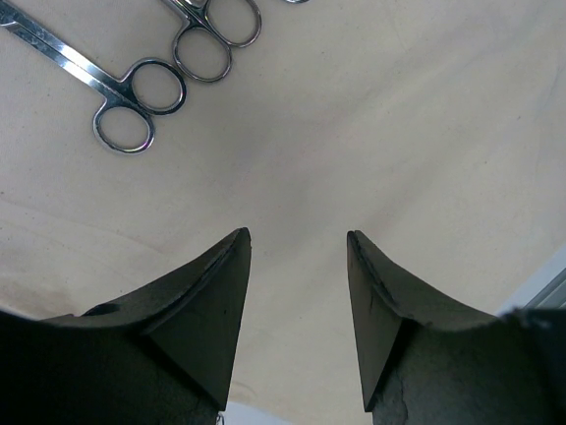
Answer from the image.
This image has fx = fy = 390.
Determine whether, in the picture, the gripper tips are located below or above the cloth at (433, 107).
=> The gripper tips appear below the cloth at (433, 107) in the picture.
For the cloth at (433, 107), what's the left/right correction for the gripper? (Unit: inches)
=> Best guess: 3.1 in to the right.
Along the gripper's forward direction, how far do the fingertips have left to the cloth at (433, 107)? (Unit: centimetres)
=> Estimated 11.4 cm.
